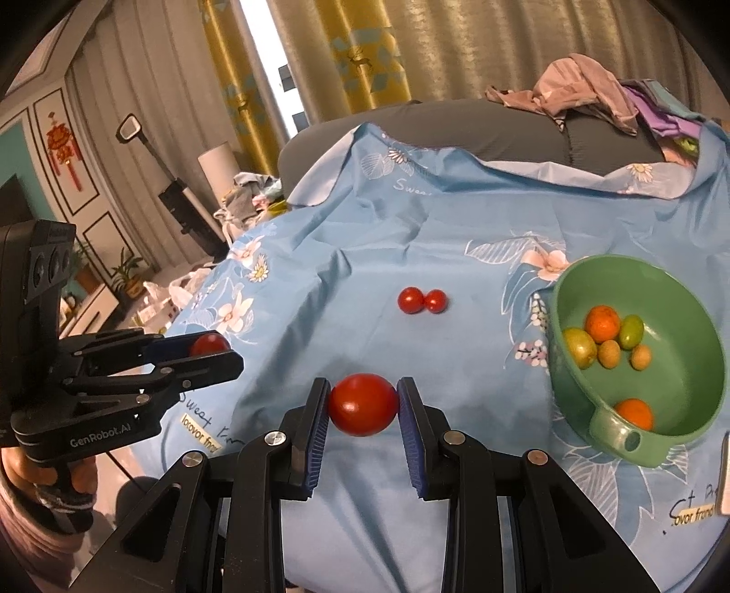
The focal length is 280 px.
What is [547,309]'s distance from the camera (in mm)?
243

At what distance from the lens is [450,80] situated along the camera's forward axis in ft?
2.317

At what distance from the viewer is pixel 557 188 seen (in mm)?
448

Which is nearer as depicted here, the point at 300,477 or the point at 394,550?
the point at 300,477

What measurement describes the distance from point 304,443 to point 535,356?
0.699 feet

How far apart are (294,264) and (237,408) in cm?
25.6

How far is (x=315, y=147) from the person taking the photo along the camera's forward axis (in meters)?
0.648

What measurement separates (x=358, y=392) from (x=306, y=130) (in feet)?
2.727

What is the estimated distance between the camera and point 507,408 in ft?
0.665

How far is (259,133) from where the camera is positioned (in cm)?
100.9

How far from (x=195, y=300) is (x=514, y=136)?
762 millimetres

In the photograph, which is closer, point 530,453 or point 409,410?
point 530,453

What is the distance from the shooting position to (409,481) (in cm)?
18.7

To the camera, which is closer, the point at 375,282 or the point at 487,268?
the point at 487,268

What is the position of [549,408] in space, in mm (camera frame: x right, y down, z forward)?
(141, 73, 172)

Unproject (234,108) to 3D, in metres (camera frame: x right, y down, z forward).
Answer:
(-0.586, -0.928, 0.929)

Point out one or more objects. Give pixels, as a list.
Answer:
- green bowl (685, 379)

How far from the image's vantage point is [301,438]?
0.079 meters
